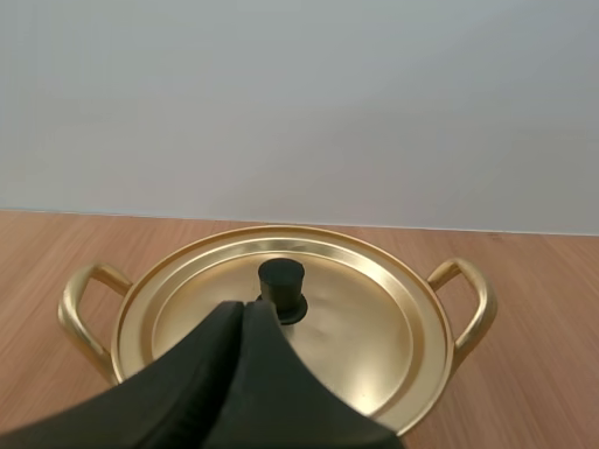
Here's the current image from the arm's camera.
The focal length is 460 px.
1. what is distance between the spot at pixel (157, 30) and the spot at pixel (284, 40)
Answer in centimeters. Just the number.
10.2
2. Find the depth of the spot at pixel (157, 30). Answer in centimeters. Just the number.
35.4
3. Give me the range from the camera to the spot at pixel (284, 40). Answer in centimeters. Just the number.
35.7
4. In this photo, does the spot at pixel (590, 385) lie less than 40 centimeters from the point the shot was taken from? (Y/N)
Y
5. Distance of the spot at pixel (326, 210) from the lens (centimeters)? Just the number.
44.0
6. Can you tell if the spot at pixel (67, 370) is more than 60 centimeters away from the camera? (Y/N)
N
